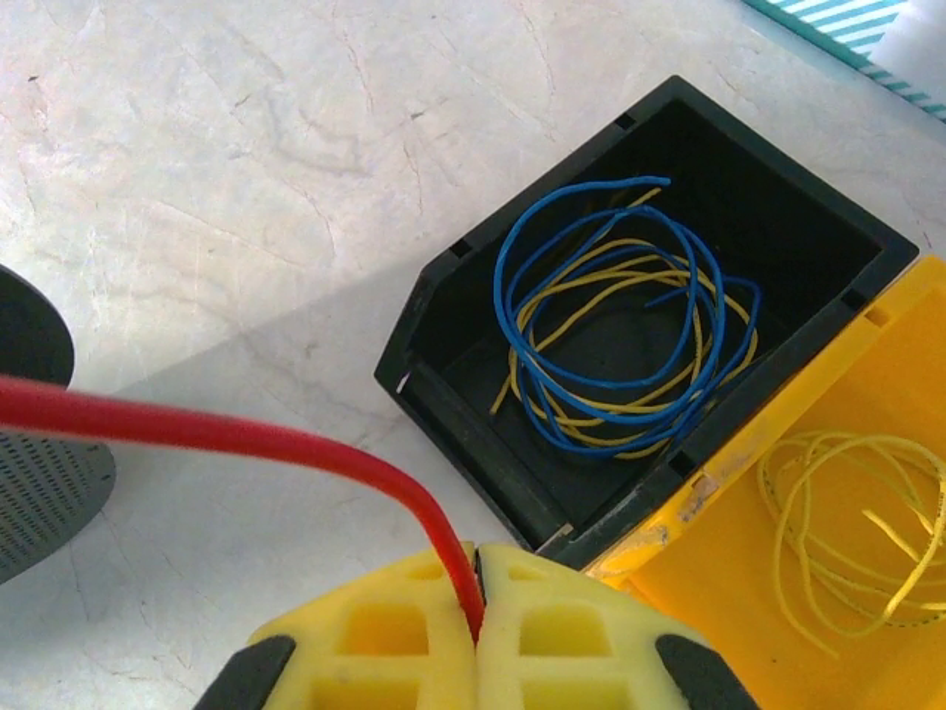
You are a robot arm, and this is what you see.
to get centred horizontally in the frame, the black bin at (x=779, y=230) needs to go left.
Vertical direction in the photo, the yellow bin at (x=698, y=561) to the black bin at (x=779, y=230): up.
To reach the horizontal middle of the picture, the yellow bin at (x=698, y=561) must slide left.
